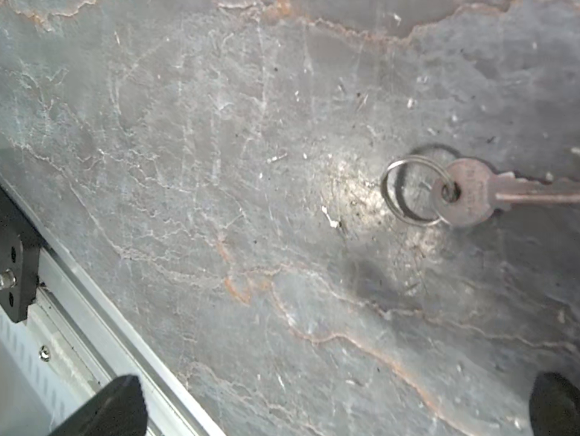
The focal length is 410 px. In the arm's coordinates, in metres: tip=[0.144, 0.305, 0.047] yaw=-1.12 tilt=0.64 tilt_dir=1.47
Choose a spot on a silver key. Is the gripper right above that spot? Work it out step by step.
Silver key: pixel (492, 191)
Spot straight below the gripper: (399, 332)
Error right in the picture ≈ 0.026 m
Error up in the picture ≈ 0.044 m
Picture right, in the arm's axes = (cos(yaw), sin(yaw)) = (cos(-1.12), sin(-1.12)) = (0.436, -0.900)
Picture up, in the arm's axes = (-sin(yaw), cos(yaw)) = (0.900, 0.436)
Move = error right * picture right + error up * picture up = 0.026 * (0.436, -0.900) + 0.044 * (0.900, 0.436) = (0.051, -0.004) m
Target = tip + move = (0.144, 0.305) + (0.051, -0.004) = (0.195, 0.301) m
Distance to move = sqrt(0.051^2 + (-0.004)^2) = 0.051 m
Lined up (within 0.02 m)? 0.051 >= 0.02, so no
